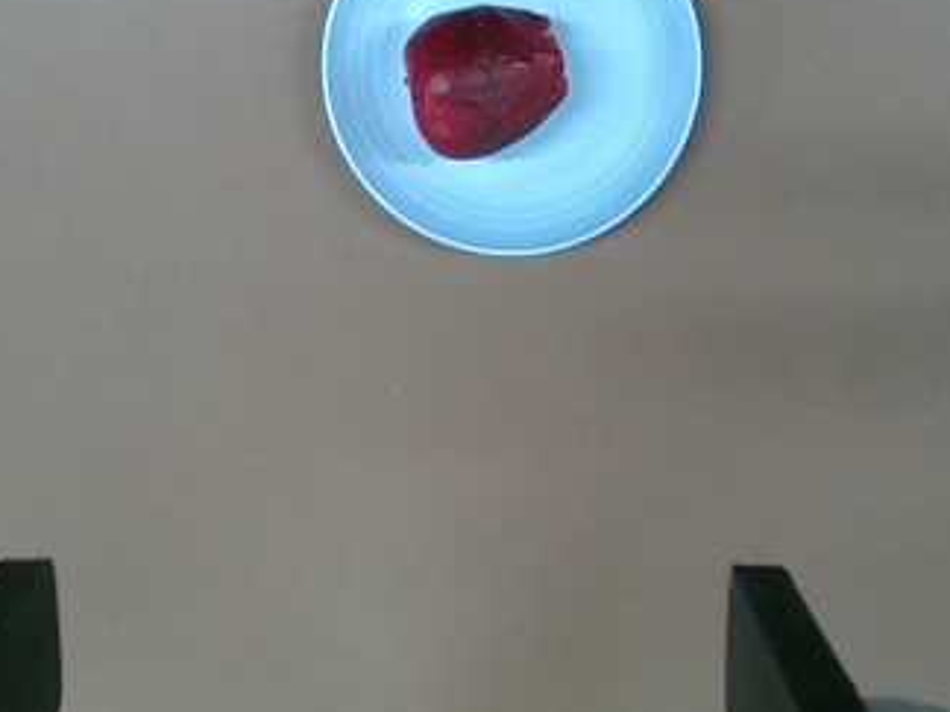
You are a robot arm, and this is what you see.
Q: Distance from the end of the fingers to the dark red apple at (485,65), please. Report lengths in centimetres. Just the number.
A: 40.3
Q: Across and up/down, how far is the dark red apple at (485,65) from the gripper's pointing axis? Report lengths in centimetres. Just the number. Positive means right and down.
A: [2.0, -9.4]
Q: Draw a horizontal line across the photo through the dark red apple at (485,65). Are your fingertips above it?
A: no
